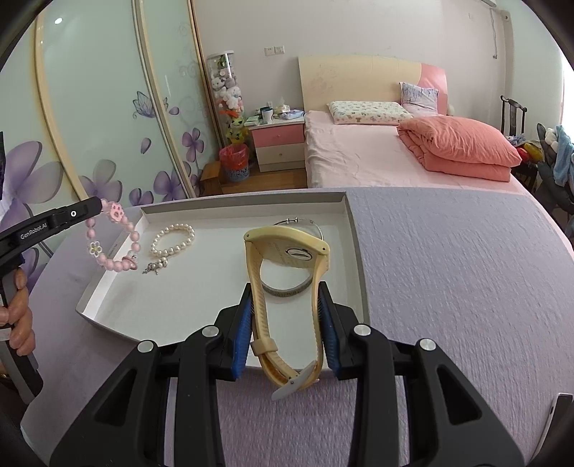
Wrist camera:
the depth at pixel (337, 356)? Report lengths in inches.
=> About 2.6 in.
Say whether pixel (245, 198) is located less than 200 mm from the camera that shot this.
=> No.
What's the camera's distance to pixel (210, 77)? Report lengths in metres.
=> About 1.572 m.
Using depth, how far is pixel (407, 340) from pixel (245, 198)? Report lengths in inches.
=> About 9.9 in.
